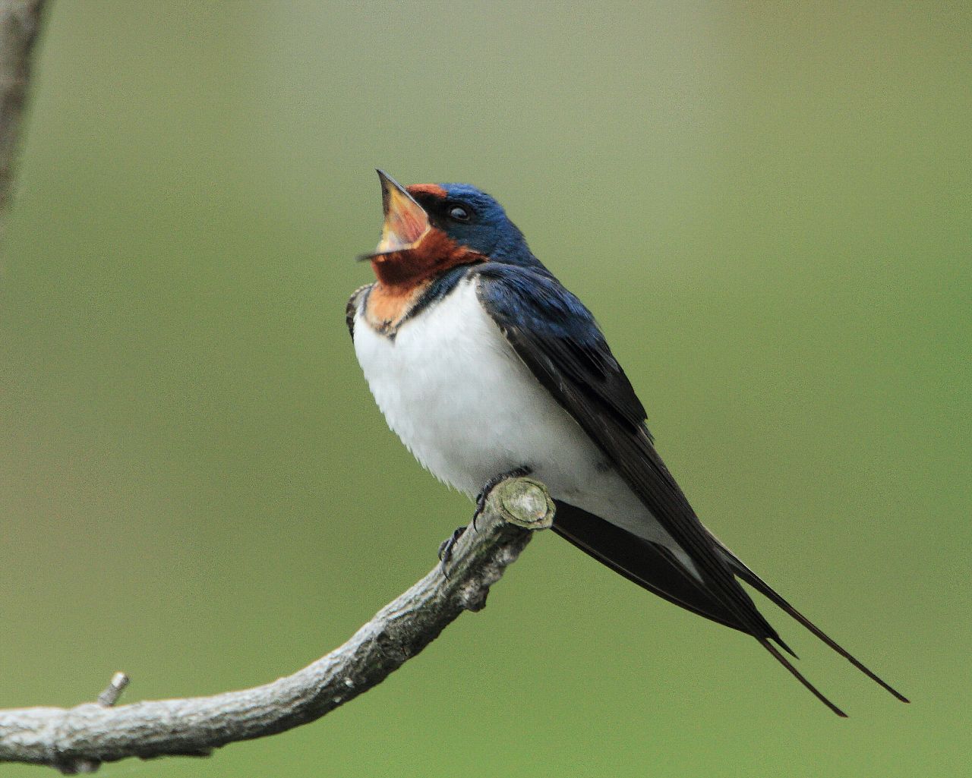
- is the camera less than 1m away from the barn swallow
Answer yes or no.
- Yes.
- I'd like the distance from the camera to point (403,638). Measure in meters.
- About 0.377m.
- Let me know the depth of point (485,316). Measure in meters.
- About 0.408m.
- Along the viewing direction, how far away is point (408,356) in meters?
- About 0.410m.
